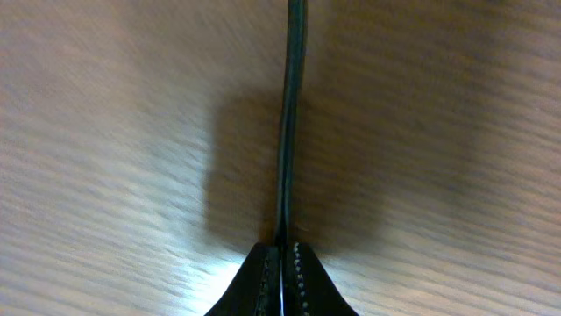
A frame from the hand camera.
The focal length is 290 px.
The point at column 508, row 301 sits 101 mm from the camera.
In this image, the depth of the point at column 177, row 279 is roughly 101 mm.
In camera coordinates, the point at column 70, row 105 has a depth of 88 mm.
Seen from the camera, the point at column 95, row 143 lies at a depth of 90 mm.
